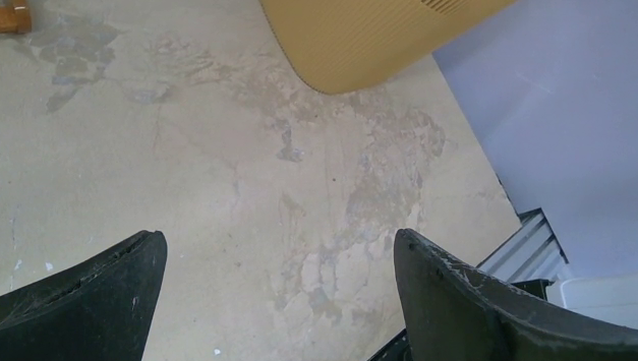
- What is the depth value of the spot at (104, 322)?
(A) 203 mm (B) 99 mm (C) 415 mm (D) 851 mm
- B
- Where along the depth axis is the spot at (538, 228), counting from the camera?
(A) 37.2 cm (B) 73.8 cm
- B
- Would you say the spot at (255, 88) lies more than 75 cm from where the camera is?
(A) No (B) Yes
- A
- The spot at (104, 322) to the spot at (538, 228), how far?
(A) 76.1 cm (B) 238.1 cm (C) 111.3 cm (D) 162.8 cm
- A
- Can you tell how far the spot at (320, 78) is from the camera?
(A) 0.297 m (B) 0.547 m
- B
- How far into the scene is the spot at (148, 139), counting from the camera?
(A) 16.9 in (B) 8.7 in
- A
